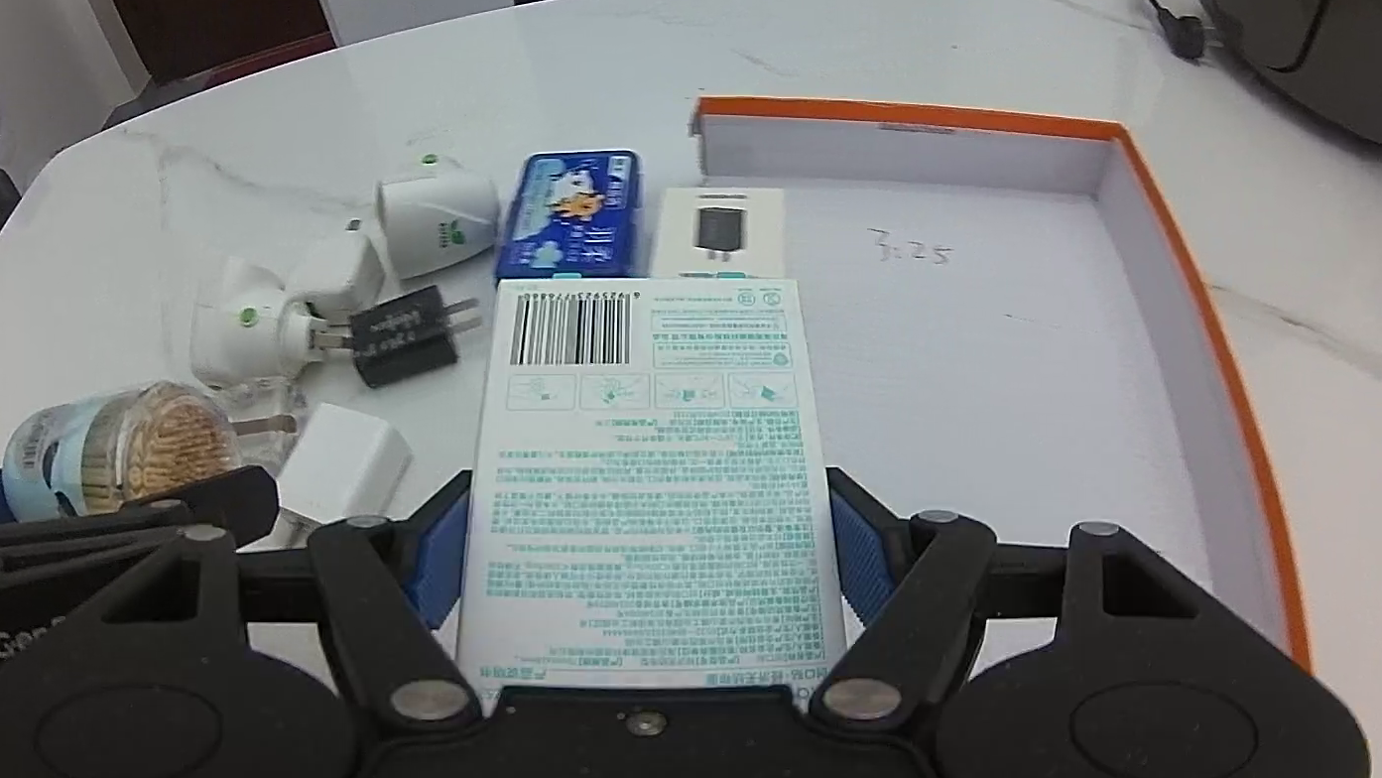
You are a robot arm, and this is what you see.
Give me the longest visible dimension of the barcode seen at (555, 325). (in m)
0.023 m.

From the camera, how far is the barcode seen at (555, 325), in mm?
147 mm.

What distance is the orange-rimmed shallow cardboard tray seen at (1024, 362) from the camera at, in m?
0.296 m.

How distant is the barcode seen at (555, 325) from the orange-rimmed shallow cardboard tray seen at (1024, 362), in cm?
23.8 cm.

